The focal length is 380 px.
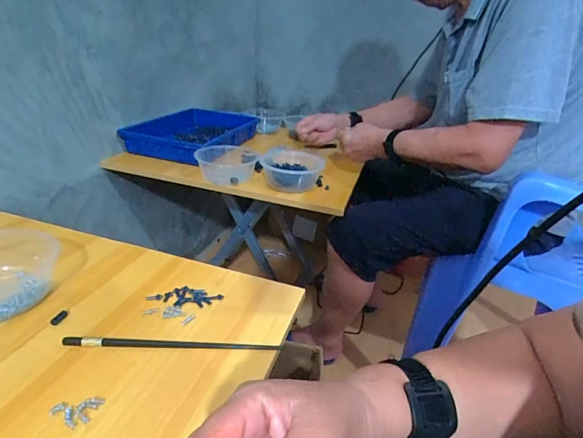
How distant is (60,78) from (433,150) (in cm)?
69.3

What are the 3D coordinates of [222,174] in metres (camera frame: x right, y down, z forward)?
(-0.144, -0.092, 0.783)

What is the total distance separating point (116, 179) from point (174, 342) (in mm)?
628

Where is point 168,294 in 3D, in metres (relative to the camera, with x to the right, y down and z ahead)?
(-0.154, 0.095, 0.474)

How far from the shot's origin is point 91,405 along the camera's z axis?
333 mm

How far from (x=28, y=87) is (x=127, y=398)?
587 mm

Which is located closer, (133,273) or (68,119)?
(133,273)

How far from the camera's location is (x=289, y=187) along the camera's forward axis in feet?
2.585

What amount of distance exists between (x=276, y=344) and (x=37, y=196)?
1.890 feet

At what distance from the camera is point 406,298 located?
125.0 cm

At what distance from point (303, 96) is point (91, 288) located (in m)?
1.199

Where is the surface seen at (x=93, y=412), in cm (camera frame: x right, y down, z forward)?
(-17.2, 16.9, 32.8)

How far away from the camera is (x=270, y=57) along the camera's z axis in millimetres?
1135

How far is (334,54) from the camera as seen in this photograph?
1.290m

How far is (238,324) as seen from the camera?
0.440 meters

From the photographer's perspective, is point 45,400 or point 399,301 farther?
point 399,301

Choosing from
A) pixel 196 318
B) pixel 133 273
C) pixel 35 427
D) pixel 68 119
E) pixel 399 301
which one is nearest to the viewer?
pixel 35 427

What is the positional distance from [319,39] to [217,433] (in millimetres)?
1164

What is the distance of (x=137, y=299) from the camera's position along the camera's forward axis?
460 millimetres

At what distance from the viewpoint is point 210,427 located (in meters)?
0.201

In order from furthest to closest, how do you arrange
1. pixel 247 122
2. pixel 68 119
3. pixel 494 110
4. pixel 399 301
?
pixel 399 301
pixel 247 122
pixel 68 119
pixel 494 110

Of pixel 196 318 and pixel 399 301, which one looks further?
pixel 399 301

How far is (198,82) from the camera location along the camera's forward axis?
1138mm
